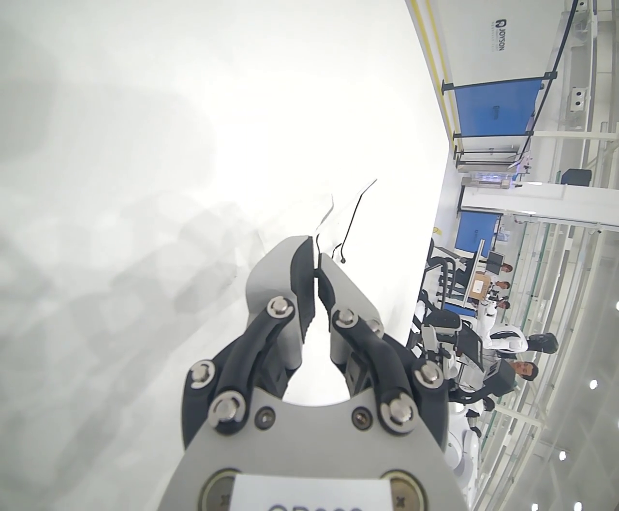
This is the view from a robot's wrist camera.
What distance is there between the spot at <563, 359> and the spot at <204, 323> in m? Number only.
6.259
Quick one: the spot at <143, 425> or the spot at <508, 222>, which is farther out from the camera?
spot at <508, 222>
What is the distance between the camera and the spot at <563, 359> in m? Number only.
3.859
